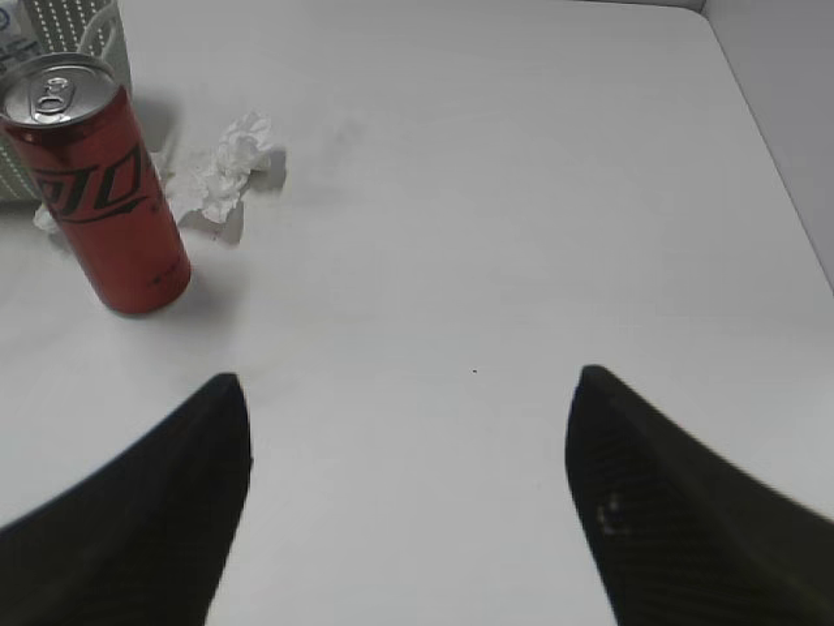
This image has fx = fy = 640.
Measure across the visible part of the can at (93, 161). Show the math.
Actual span ≈ 14.2 cm
Opposite edges: (34, 58), (173, 299)
Apparent span = √((173 − 34)² + (299 − 58)²) = 278 px
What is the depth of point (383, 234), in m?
0.43
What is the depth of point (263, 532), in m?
0.30
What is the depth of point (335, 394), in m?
0.35
